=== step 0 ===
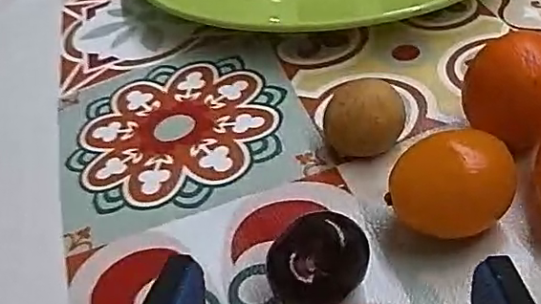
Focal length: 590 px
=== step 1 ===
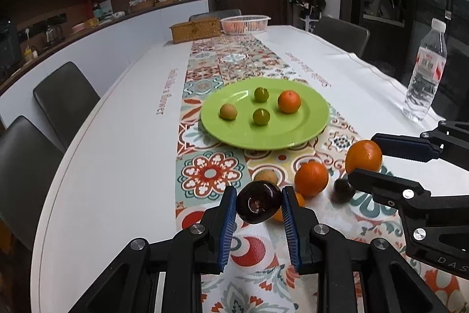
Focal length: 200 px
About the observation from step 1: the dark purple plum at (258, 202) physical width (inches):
1.1
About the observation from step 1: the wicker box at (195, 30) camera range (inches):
34.0
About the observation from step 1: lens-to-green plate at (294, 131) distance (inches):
11.7
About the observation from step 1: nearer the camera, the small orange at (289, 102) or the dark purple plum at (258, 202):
dark purple plum
